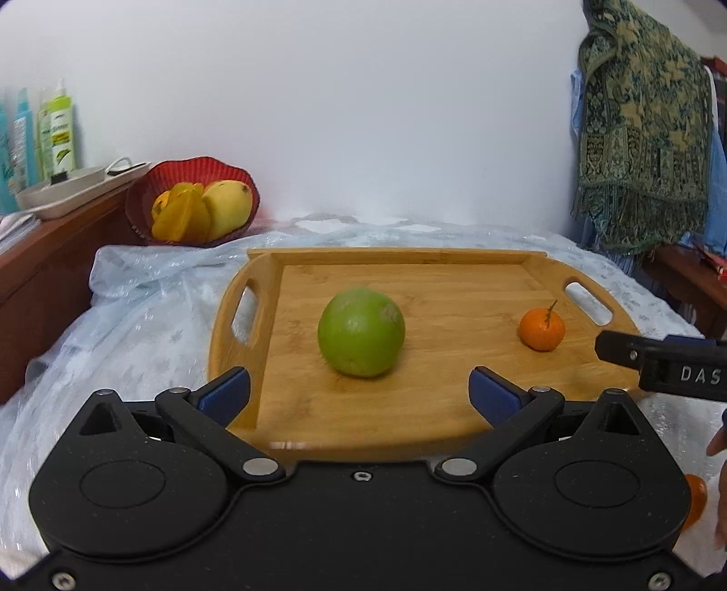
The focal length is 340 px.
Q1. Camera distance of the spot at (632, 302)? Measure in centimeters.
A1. About 36.8 centimeters.

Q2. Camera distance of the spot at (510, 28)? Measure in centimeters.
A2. About 50.6 centimeters.

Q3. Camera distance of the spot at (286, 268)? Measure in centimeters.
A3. About 37.3 centimeters.

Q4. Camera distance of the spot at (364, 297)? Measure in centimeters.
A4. About 21.7 centimeters.

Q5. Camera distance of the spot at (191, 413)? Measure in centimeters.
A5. About 7.8 centimeters.

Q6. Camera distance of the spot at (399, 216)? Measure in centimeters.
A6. About 69.1 centimeters.

